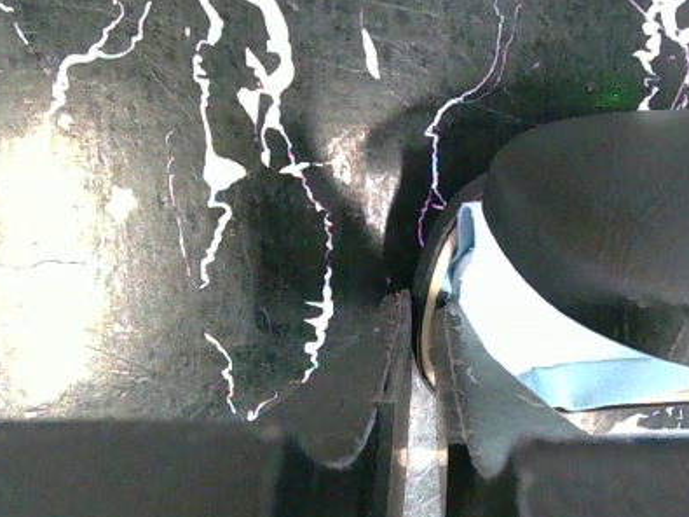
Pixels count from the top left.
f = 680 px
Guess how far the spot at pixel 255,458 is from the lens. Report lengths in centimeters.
4.2cm
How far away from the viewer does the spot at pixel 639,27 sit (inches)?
5.9in
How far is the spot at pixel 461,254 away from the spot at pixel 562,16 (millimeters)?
59mm
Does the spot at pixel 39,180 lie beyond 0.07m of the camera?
yep
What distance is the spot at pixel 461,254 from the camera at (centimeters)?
14.4cm
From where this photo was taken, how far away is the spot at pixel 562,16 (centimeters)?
14.6cm
